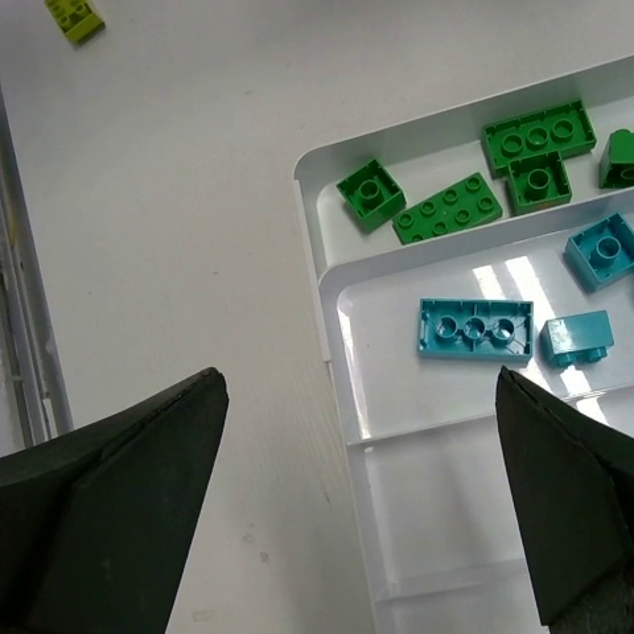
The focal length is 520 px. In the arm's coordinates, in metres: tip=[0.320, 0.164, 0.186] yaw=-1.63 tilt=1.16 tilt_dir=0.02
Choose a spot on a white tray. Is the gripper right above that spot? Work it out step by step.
White tray: pixel (444, 562)
Where the gripper would land: (420, 425)
Error right in the image ≈ 0.012 m
Error up in the image ≈ -0.075 m
Image right, in the arm's axes = (cos(yaw), sin(yaw)) = (cos(-1.63), sin(-1.63)) = (-0.059, -0.998)
Image up, in the arm's axes = (-sin(yaw), cos(yaw)) = (0.998, -0.059)
Move = error right × image right + error up × image up = 0.012 × (-0.059, -0.998) + (-0.075) × (0.998, -0.059) = (-0.076, -0.008) m
Target = tip + move = (0.320, 0.164) + (-0.076, -0.008) = (0.244, 0.156) m
Length of the move = √((-0.076)² + (-0.008)²) = 0.076 m
Lined up (within 0.02 m)? 0.076 ≥ 0.02, so no
